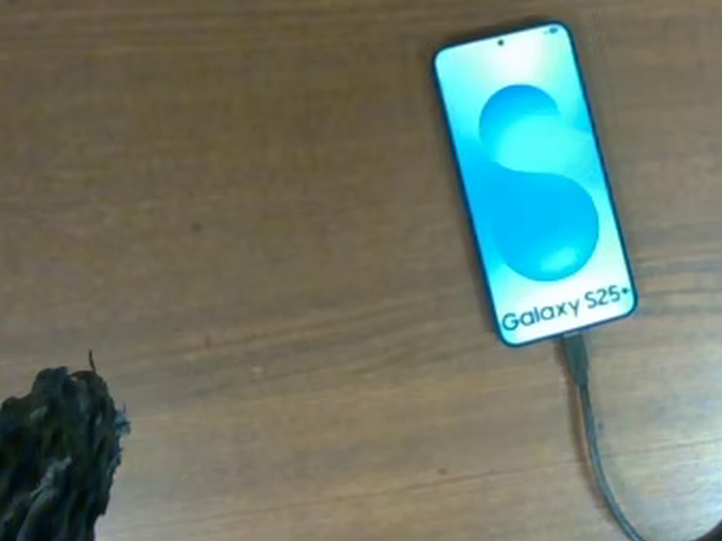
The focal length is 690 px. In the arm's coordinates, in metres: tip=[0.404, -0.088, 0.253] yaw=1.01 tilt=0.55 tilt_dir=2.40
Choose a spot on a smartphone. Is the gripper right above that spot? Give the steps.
Smartphone: at (510, 82)
Spot straight below the gripper: (398, 279)
Offset right in the image ≈ 0.055 m
Offset up in the image ≈ 0.103 m
Image right, in the arm's axes = (cos(yaw), sin(yaw)) = (cos(1.01), sin(1.01)) = (0.532, 0.847)
Image up, in the arm's axes = (-sin(yaw), cos(yaw)) = (-0.847, 0.532)
Move = offset right × image right + offset up × image up = 0.055 × (0.532, 0.847) + 0.103 × (-0.847, 0.532) = (-0.058, 0.101) m
Target = tip + move = (0.404, -0.088) + (-0.058, 0.101) = (0.346, 0.013) m
Length of the move = √((-0.058)² + 0.101²) = 0.116 m
Lined up (within 0.02 m)? 0.116 ≥ 0.02, so no
